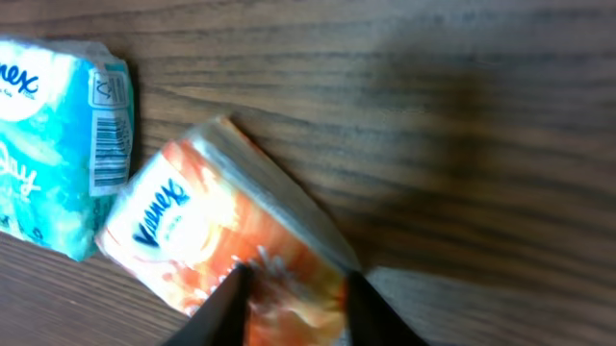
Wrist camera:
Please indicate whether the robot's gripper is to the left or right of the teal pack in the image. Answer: right
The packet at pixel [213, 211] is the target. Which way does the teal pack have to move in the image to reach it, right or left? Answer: right
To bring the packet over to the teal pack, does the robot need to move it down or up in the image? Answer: up
